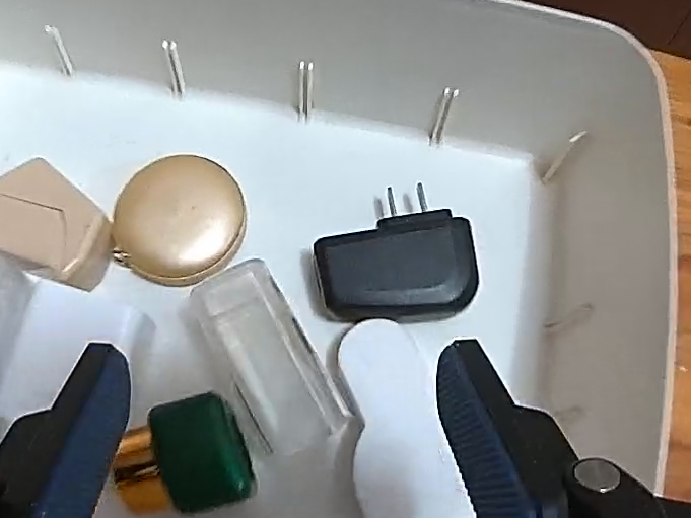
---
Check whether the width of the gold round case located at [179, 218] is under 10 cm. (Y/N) Y
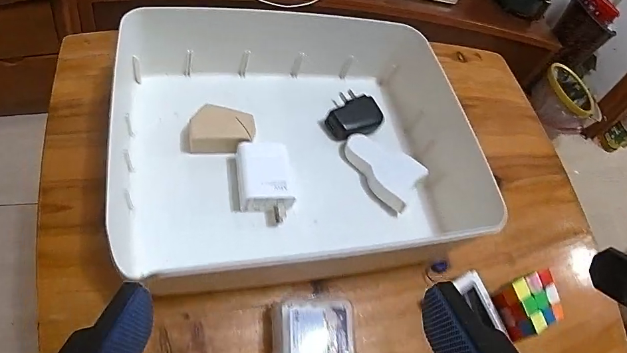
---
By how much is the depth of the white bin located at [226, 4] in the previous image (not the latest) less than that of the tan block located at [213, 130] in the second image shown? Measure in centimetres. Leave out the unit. 12.8
